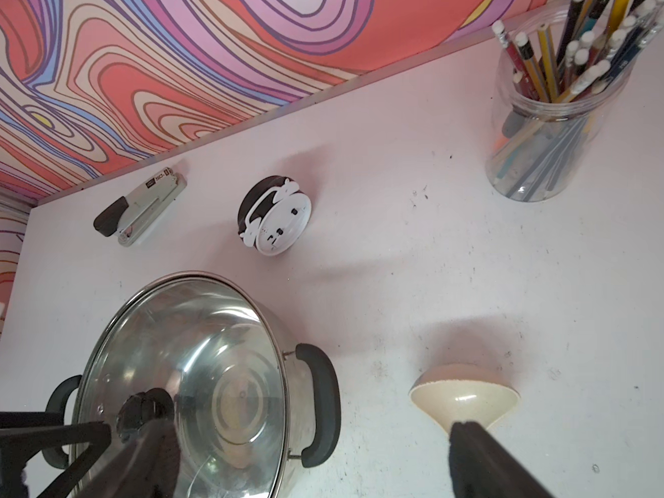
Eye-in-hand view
Along where the gripper points, the separation between its tips and the black-and-white reel is 303 mm.
Along where the gripper points, the separation between its tips and the pot located at (195, 357) is 291 mm.
Lining my fingers up with the black-and-white reel takes a sideways move of 51 mm to the left.
The TCP must translate sideways to align with the pot located at (195, 357), by 172 mm to the left.
